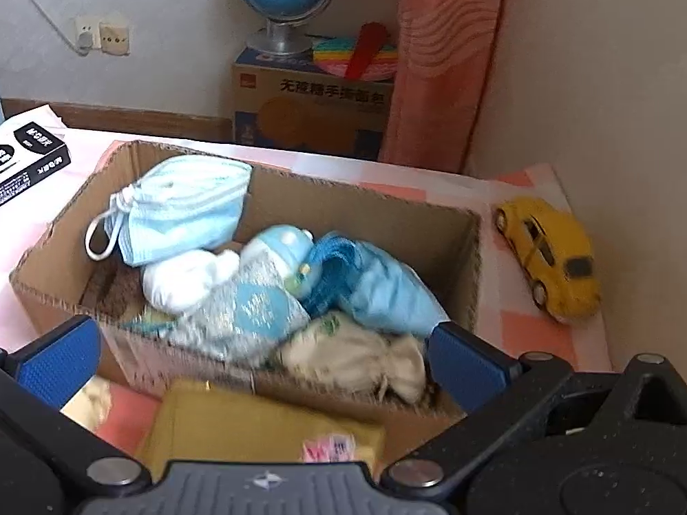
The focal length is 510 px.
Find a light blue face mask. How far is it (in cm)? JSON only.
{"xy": [182, 206], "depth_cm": 27.3}
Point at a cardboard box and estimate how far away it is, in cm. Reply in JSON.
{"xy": [293, 106], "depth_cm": 104.4}
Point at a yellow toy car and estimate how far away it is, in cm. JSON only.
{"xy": [550, 243], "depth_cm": 31.0}
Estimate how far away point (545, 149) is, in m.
0.484
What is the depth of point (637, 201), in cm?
28.2
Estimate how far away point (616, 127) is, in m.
0.326
